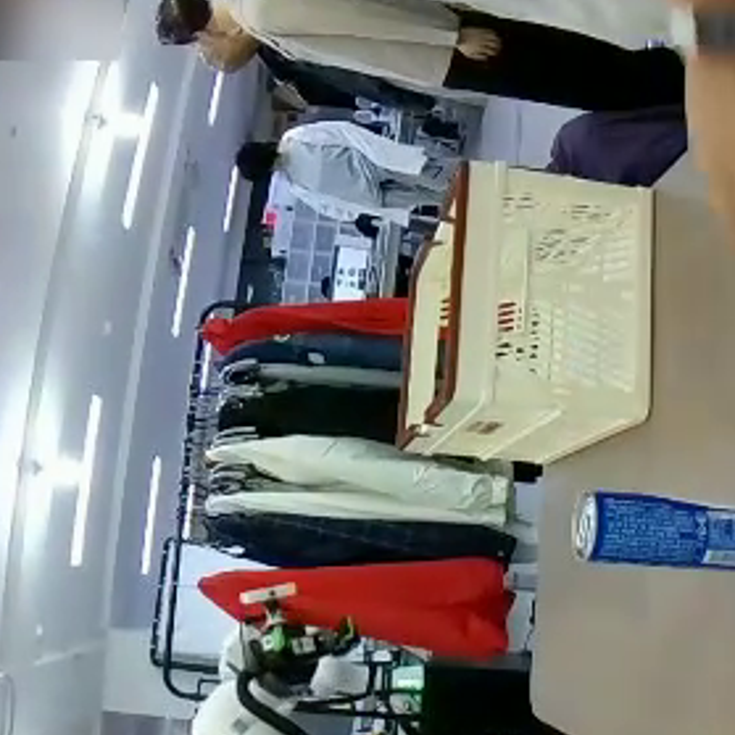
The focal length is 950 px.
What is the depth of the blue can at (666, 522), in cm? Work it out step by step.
Real size: about 4.8 cm
Edges: (664, 563), (668, 498)
Apparent size = sqrt((668 - 664)^2 + (563 - 498)^2) = 65 px
Distance from the camera = focal length * real size / apparent size = 950 * 4.8 / 65 = 70.2 cm
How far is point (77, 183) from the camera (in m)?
4.44
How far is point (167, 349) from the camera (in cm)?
620.5
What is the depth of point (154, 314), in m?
6.06
